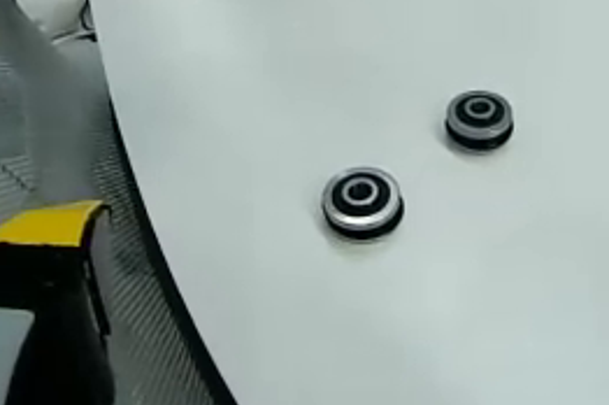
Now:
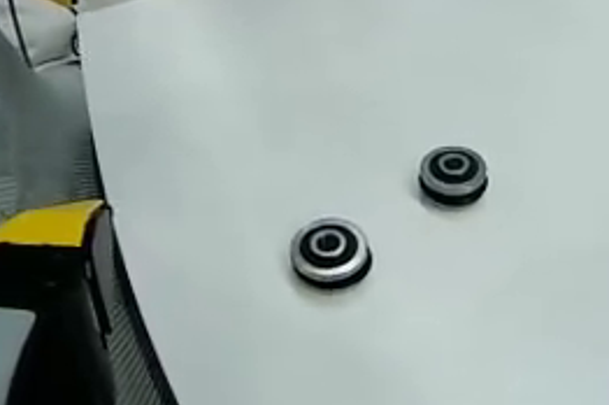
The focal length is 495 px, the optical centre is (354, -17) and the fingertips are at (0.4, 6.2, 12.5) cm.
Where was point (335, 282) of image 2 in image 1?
[368, 232]
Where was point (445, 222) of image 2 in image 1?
[472, 167]
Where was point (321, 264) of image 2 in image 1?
[353, 212]
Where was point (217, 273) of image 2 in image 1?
[247, 230]
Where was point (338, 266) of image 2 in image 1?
[370, 215]
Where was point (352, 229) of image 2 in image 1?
[383, 176]
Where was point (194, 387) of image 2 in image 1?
[227, 347]
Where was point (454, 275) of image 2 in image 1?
[484, 220]
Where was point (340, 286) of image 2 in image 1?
[372, 235]
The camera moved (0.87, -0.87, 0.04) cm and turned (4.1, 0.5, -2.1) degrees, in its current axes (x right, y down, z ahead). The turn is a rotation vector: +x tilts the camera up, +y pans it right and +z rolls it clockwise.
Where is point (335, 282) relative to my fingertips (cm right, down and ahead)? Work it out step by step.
Match in image 1: (368, 232)
Lens distortion: too large to triangulate
Estimated depth ≈ 21.8 cm
Right of the camera ≈ -1.0 cm
Down from the camera ≈ 15.1 cm
Offset = (right, down, depth) − fingertips = (-1.0, 15.1, 21.8) − (0.4, 6.2, 12.5) = (-1.4, 8.9, 9.3) cm
Would closing now pinch that exact spot? no
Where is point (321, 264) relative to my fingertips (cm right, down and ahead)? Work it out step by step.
Match in image 1: (353, 212)
Lens distortion: too large to triangulate
Estimated depth ≈ 22.2 cm
Right of the camera ≈ -1.7 cm
Down from the camera ≈ 14.2 cm
Offset = (right, down, depth) − fingertips = (-1.7, 14.2, 22.2) − (0.4, 6.2, 12.5) = (-2.1, 8.0, 9.7) cm
Would closing now pinch that exact spot? no
